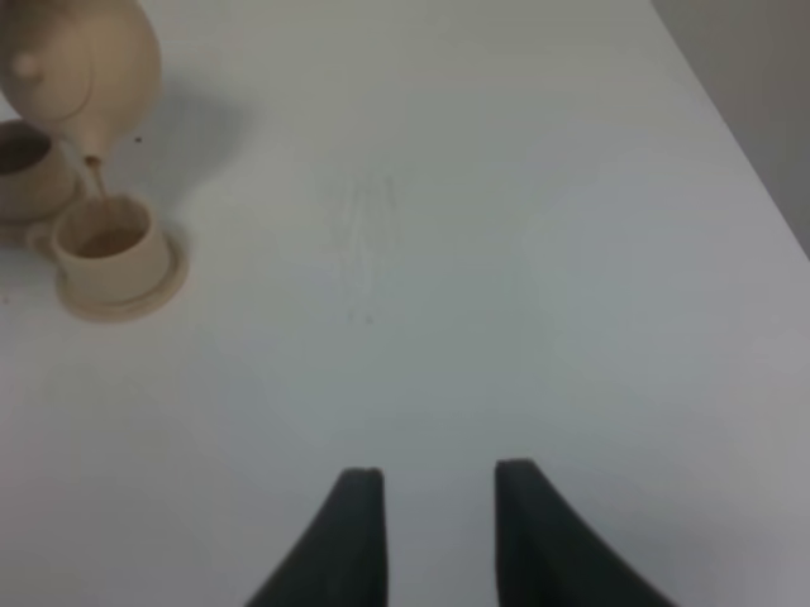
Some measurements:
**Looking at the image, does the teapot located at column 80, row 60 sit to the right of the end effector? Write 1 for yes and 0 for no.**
0

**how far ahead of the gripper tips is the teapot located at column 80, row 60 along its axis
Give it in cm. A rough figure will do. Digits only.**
27

